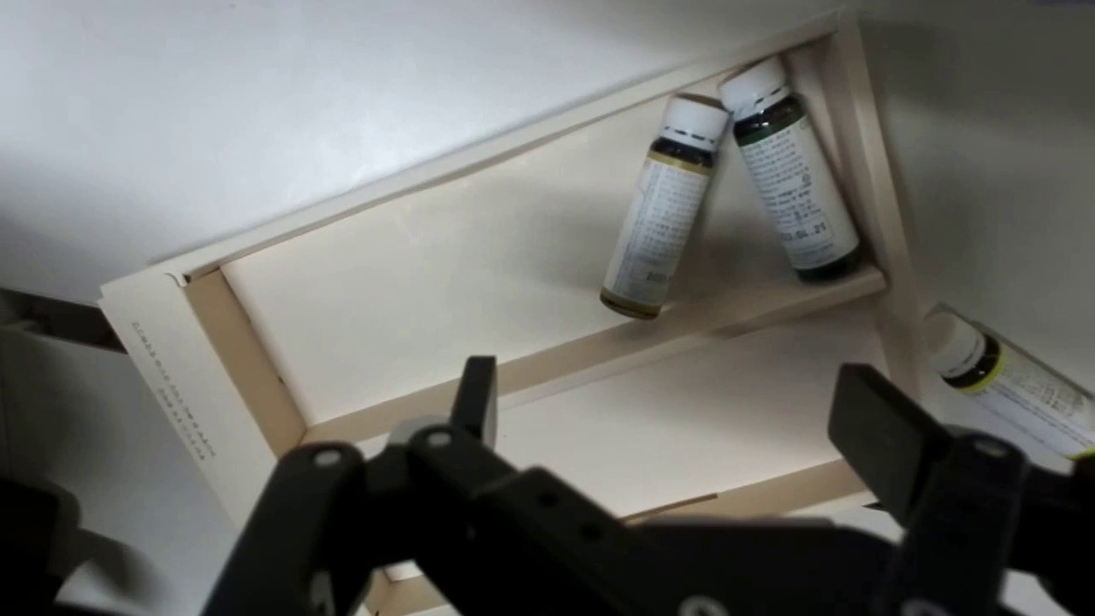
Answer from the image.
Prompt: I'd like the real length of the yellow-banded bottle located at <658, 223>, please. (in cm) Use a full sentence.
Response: The real-world length of the yellow-banded bottle located at <658, 223> comes to approximately 8.1 cm.

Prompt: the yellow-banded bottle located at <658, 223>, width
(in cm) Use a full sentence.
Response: The estimated width of the yellow-banded bottle located at <658, 223> is 2.4 cm.

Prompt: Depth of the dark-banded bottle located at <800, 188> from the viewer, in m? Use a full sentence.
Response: From the lens, the dark-banded bottle located at <800, 188> is about 0.212 m away.

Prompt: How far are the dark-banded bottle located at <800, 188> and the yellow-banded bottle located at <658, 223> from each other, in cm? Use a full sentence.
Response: The distance of the dark-banded bottle located at <800, 188> from the yellow-banded bottle located at <658, 223> is about 4.8 cm.

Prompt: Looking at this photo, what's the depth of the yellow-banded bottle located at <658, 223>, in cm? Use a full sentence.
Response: In camera coordinates, the yellow-banded bottle located at <658, 223> has a depth of 22.2 cm.

